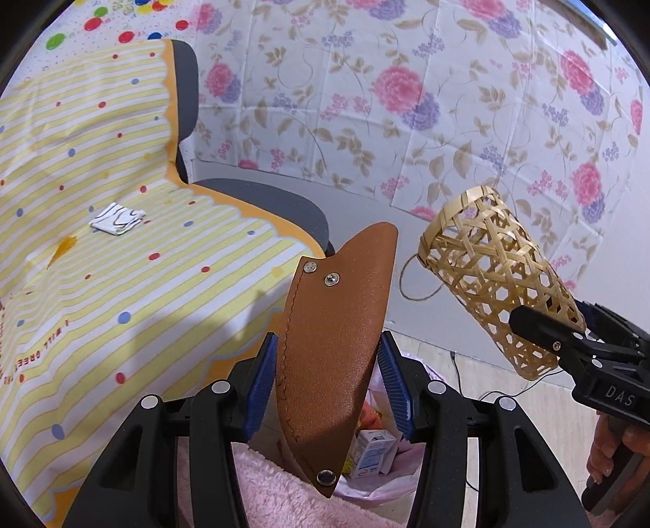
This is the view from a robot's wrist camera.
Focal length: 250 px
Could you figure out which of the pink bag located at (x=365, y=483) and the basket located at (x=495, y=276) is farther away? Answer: The pink bag.
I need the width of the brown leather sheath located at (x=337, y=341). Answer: 1.8 in.
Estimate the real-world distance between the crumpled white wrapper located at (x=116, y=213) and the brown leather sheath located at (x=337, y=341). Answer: 17.2 in.
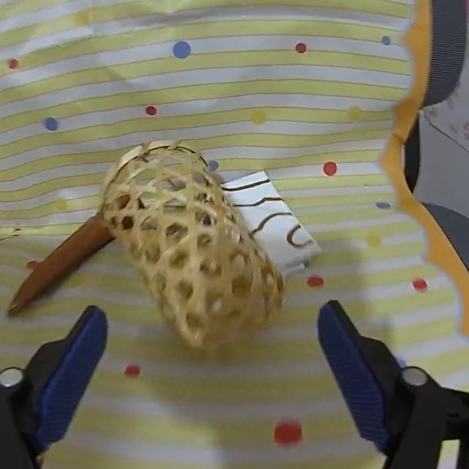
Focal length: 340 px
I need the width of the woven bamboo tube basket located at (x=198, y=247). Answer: 2.8 in.
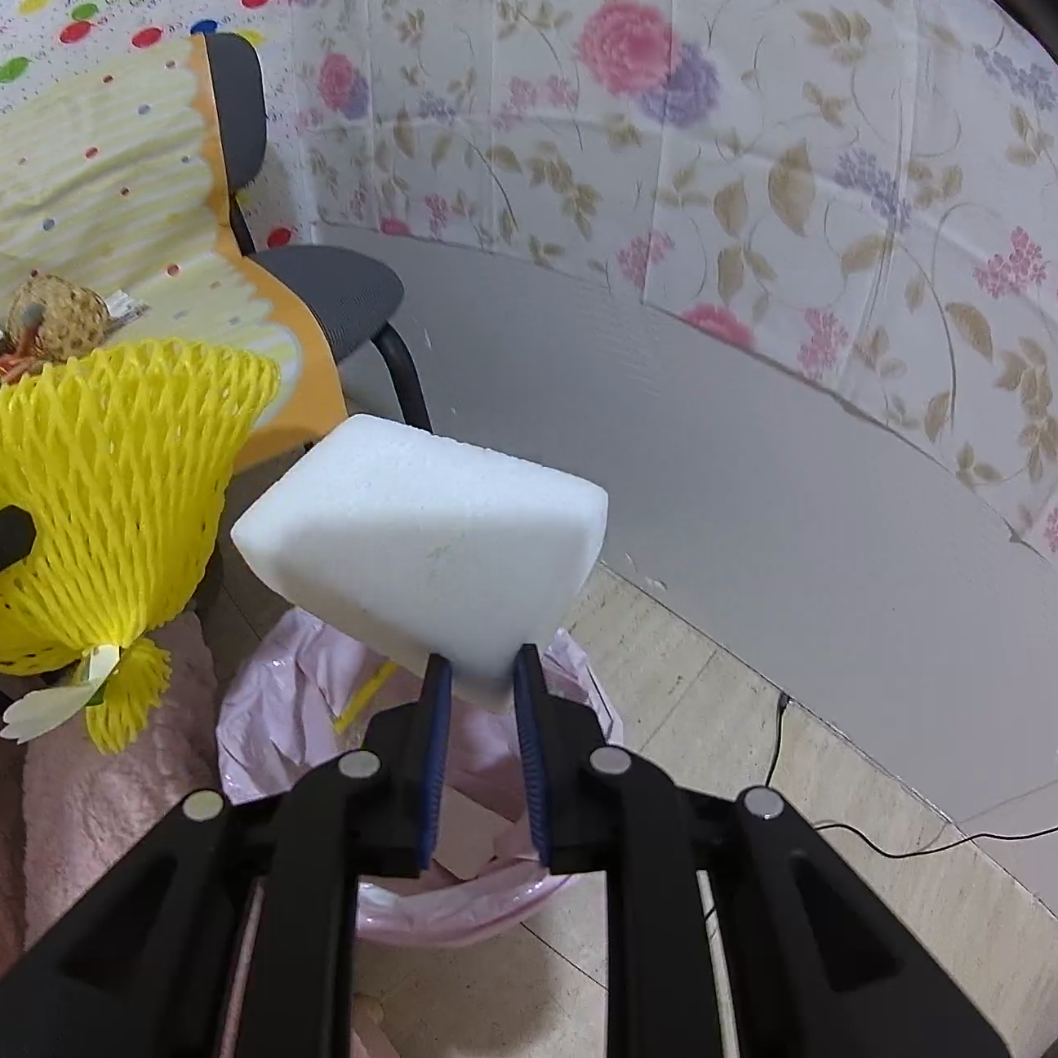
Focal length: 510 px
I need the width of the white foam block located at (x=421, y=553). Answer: 2.7 in.
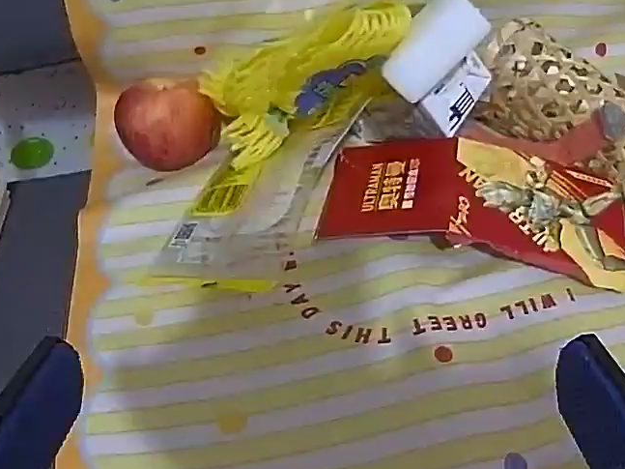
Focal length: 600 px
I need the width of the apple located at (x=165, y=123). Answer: 2.7 in.
